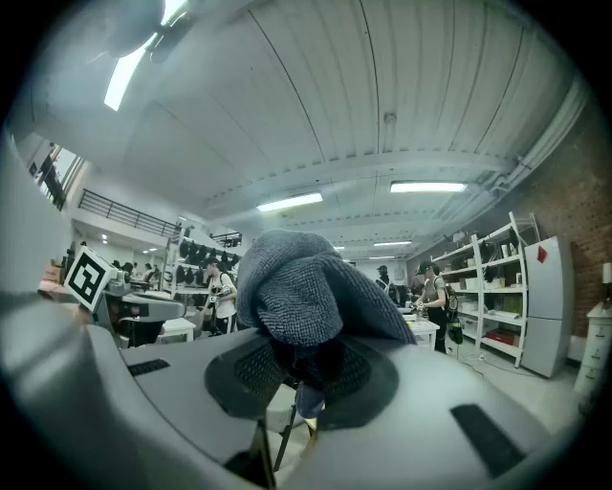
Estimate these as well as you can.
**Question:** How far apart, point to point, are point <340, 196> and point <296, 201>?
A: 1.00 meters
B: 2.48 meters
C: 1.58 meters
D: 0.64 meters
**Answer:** A

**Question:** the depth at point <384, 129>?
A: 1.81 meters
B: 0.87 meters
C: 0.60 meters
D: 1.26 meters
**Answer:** D

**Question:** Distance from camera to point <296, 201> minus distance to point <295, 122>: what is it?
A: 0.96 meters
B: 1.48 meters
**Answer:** A

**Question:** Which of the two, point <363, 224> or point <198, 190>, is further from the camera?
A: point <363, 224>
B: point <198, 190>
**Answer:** A

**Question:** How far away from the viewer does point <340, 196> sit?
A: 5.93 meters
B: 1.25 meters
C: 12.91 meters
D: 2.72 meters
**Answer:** D

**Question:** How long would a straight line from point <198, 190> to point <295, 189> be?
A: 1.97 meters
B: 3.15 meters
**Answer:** A

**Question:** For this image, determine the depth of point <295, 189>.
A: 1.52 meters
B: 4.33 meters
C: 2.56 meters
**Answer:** C

